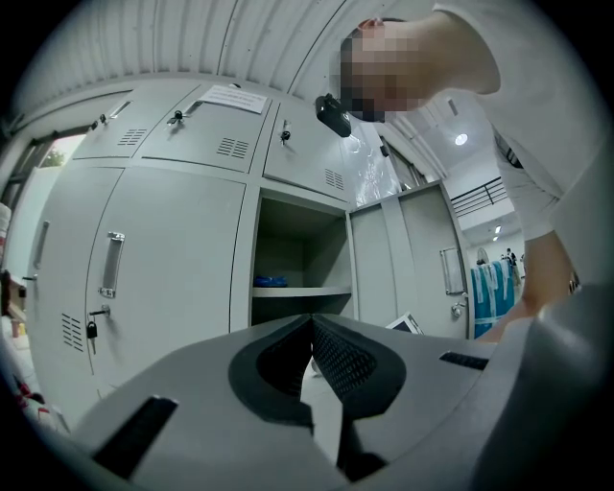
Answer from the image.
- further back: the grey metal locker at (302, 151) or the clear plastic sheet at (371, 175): The clear plastic sheet.
